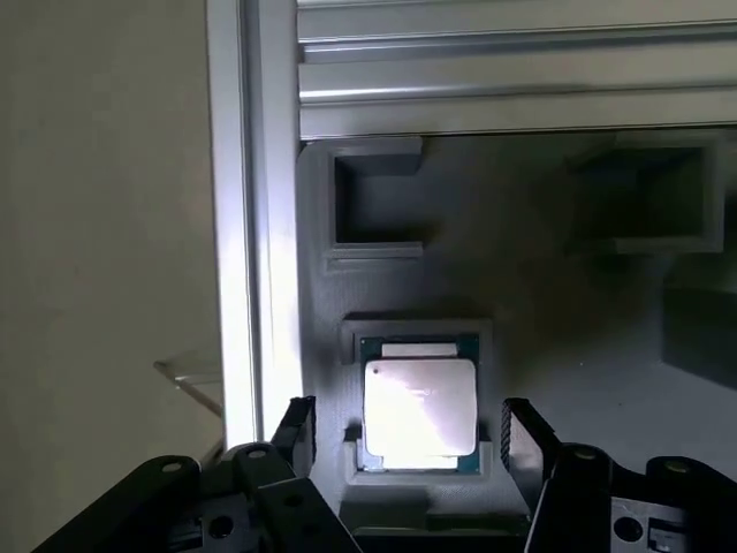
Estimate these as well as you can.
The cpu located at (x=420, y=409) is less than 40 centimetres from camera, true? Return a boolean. True
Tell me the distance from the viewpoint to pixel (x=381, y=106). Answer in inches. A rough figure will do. 7 inches.
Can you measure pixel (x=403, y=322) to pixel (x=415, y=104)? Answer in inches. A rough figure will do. 3 inches.
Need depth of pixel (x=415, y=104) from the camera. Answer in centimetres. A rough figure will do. 18 centimetres.
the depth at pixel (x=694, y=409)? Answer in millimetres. 178 millimetres.
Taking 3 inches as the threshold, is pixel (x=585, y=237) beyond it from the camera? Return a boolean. True
